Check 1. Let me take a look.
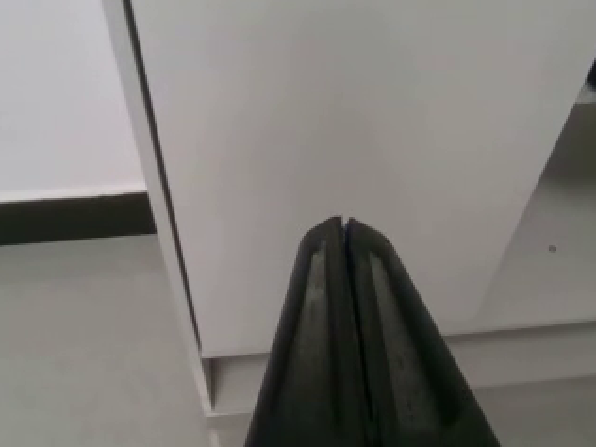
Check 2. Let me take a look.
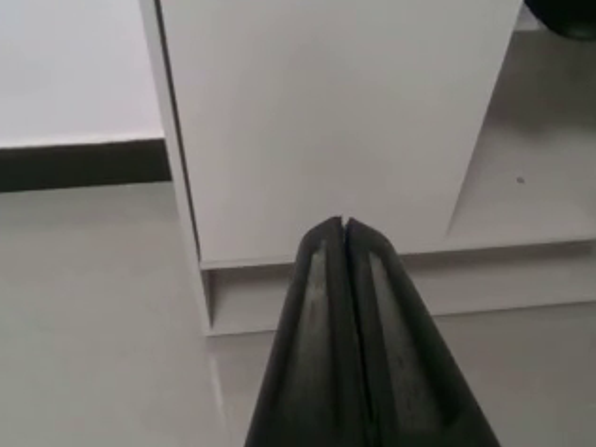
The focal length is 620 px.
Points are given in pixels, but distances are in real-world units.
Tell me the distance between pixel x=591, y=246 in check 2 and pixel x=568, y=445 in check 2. A string stretched from pixel x=591, y=246 in check 2 to pixel x=568, y=445 in check 2 would measure 25.5 centimetres.
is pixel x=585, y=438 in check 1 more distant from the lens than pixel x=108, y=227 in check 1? Nope
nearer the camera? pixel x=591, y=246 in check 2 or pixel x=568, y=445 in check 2 Between pixel x=591, y=246 in check 2 and pixel x=568, y=445 in check 2, the one more in the foreground is pixel x=568, y=445 in check 2.
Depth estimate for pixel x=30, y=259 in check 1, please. In camera coordinates, pixel x=30, y=259 in check 1 has a depth of 70.5 centimetres.
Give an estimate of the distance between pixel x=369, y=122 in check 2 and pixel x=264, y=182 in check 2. As the crow flies, pixel x=369, y=122 in check 2 to pixel x=264, y=182 in check 2 is 9.7 centimetres.
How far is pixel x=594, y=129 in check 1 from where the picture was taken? From where the picture was taken, pixel x=594, y=129 in check 1 is about 65.7 centimetres away.
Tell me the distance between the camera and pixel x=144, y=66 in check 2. In camera coordinates, pixel x=144, y=66 in check 2 has a depth of 70.0 centimetres.
